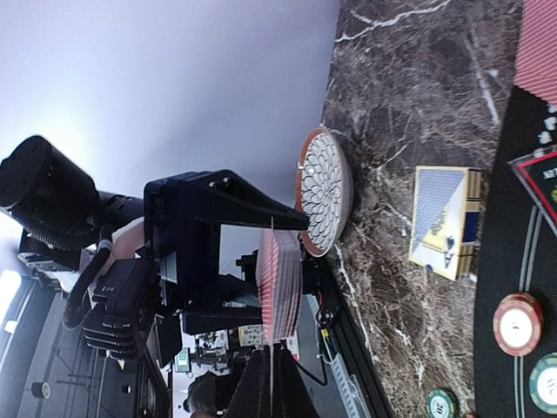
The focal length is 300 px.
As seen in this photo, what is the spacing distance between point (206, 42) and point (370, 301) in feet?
1.624

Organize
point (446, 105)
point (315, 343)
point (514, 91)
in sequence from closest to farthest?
1. point (514, 91)
2. point (446, 105)
3. point (315, 343)

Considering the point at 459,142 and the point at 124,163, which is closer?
the point at 459,142

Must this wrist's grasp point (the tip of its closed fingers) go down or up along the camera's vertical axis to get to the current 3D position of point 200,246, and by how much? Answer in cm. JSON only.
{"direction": "up", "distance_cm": 2.6}

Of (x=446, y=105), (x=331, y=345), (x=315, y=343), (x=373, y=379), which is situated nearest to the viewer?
(x=446, y=105)

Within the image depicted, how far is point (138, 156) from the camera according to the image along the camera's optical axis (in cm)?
56.1

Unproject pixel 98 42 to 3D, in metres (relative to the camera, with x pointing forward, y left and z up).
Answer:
(0.419, 0.310, 0.302)

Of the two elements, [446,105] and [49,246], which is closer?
[49,246]

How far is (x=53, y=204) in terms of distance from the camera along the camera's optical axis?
158 millimetres

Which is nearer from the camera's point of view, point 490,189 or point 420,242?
point 490,189

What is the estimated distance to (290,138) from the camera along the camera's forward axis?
1.949 feet

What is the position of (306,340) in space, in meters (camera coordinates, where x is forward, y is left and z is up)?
(0.599, -0.079, -0.283)

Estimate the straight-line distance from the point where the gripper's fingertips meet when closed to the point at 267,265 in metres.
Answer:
0.091

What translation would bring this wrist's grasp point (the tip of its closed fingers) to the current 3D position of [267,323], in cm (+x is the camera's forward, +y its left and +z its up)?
(7.7, 0.2, -1.7)

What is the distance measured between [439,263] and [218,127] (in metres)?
0.465

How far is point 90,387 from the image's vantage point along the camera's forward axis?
3162 millimetres

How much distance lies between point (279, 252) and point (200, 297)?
0.309 feet

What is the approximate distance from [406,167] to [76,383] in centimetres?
443.4

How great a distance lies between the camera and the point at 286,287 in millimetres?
157

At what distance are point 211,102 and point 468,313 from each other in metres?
0.516

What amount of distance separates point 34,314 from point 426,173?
372.6 centimetres

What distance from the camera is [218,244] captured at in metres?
0.243

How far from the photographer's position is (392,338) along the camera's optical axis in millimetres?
311

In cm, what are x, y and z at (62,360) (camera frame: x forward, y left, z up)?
(275.3, 258.7, -186.9)

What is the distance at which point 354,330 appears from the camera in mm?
402

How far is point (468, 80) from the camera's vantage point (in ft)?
0.646

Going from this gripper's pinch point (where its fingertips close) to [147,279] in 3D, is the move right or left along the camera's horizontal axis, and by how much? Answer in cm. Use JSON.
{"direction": "left", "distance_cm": 6.2}
